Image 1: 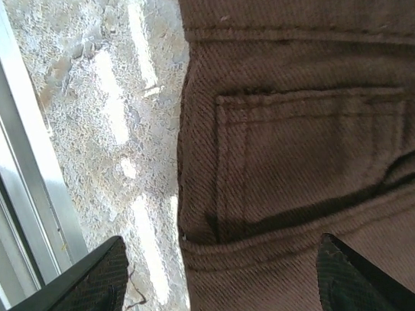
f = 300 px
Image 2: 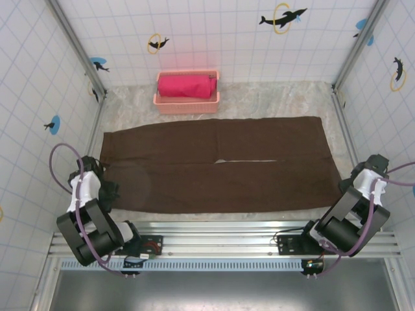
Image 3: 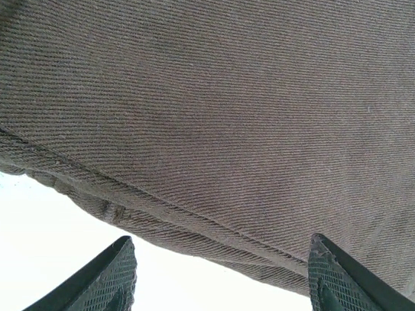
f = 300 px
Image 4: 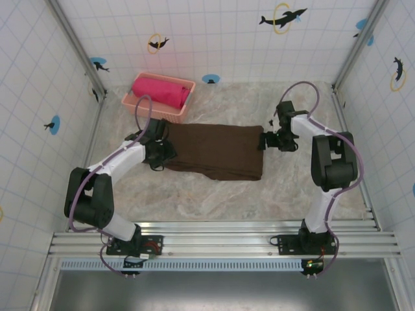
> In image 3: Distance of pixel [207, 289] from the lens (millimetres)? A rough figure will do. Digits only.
169
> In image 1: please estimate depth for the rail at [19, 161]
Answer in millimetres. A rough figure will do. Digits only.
116
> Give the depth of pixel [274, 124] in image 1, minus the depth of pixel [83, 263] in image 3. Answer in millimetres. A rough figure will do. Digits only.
-45
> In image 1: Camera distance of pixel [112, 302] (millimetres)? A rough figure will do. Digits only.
86
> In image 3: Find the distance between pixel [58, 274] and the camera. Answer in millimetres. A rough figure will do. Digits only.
146
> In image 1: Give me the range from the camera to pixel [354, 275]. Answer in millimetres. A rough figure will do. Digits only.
68
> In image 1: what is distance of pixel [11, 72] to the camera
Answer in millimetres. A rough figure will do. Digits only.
104
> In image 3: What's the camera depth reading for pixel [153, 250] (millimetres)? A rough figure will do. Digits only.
156
